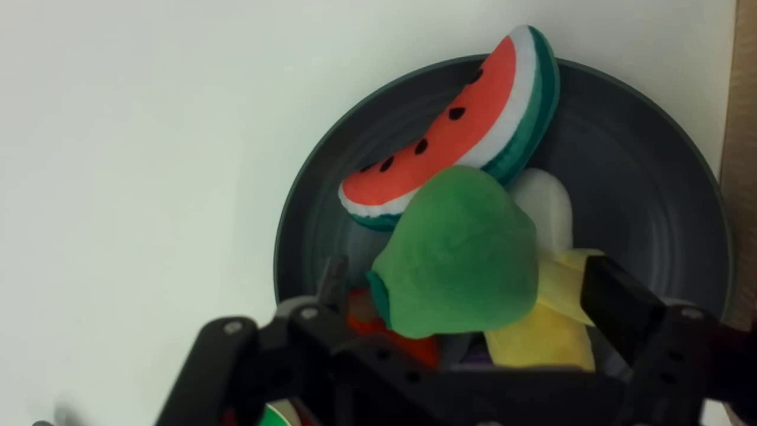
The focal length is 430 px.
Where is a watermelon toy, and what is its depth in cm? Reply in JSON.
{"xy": [485, 134], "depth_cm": 19.6}
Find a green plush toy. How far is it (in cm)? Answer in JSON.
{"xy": [453, 276], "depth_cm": 16.1}
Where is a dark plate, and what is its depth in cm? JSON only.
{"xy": [618, 152], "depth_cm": 24.5}
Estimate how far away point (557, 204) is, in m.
0.23
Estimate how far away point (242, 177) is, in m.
0.29
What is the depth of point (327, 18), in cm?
26.2
